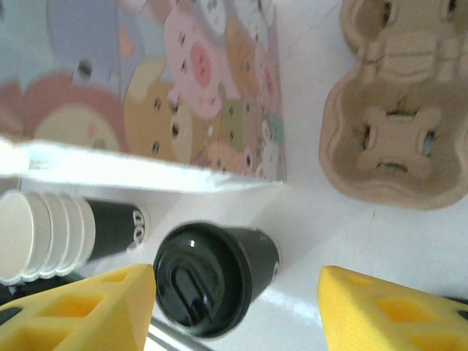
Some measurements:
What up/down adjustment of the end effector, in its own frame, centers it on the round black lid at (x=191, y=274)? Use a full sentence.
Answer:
The up/down offset of the round black lid at (x=191, y=274) from the tool axis, in the end effector's frame, is 85 mm down.
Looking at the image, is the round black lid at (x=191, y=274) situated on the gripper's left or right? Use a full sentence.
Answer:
To center on the round black lid at (x=191, y=274), the arm must translate left.
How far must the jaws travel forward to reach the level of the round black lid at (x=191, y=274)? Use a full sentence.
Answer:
Along the gripper's pointing direction, the round black lid at (x=191, y=274) lies ahead of the fingertips by 84 mm.
